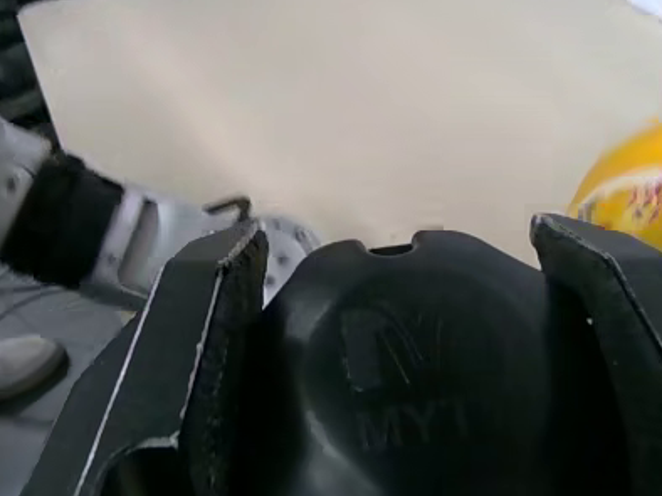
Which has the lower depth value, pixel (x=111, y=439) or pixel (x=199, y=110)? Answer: pixel (x=111, y=439)
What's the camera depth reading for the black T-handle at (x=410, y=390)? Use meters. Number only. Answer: 0.074
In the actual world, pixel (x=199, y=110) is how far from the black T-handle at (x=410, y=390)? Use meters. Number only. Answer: 0.534
